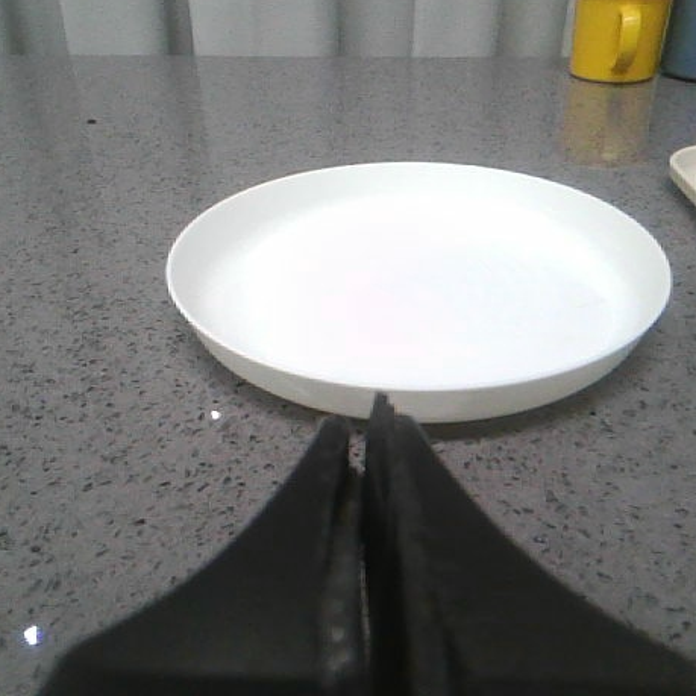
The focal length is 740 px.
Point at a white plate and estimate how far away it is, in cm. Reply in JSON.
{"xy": [419, 287], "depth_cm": 29.2}
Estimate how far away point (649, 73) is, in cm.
58.0
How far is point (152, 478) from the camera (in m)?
0.200
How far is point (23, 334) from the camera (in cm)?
26.6
